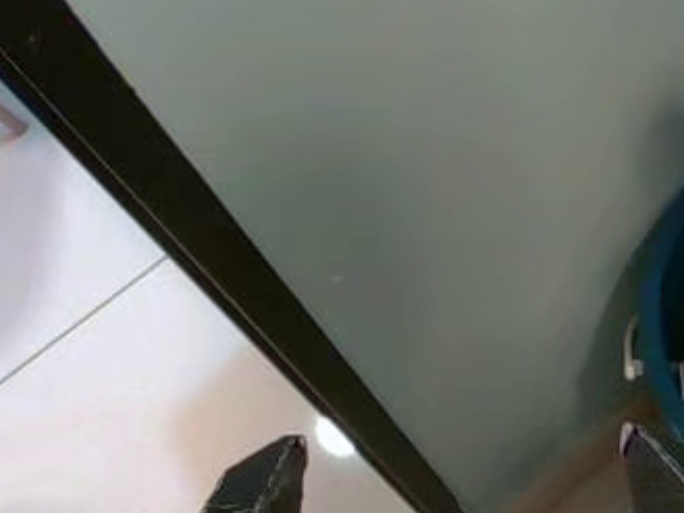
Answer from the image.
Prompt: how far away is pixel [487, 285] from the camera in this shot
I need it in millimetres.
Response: 504 mm.

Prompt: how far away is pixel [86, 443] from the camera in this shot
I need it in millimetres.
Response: 978 mm.

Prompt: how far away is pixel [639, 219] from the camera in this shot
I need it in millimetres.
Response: 553 mm.

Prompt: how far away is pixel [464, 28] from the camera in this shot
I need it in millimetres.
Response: 372 mm.

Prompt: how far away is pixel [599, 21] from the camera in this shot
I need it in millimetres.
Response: 417 mm.

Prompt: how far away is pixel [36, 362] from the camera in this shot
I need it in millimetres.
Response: 1076 mm.

